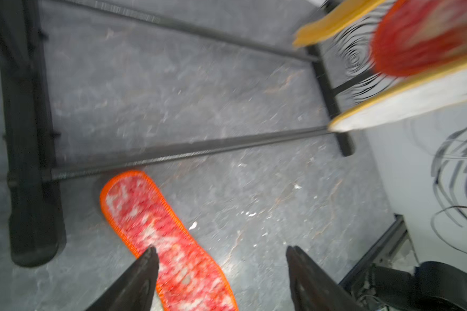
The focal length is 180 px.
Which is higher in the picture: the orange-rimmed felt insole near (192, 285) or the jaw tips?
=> The jaw tips.
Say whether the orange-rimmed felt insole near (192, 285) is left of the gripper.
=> Yes.
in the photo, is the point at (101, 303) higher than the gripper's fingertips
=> No.
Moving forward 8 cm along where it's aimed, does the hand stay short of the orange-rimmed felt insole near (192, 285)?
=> No.
